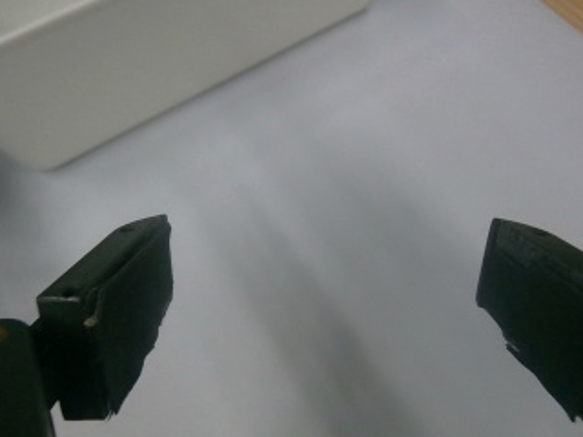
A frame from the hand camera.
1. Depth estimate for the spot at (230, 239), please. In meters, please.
Around 0.229 m.
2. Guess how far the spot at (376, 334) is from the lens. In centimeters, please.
It's about 21.3 cm away.
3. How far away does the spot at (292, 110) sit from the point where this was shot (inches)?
Looks like 10.3 in.
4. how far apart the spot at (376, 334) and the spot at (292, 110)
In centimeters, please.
14.9 cm
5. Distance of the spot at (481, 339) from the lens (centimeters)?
21.3 cm, roughly.
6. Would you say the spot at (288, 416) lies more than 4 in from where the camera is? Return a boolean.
true
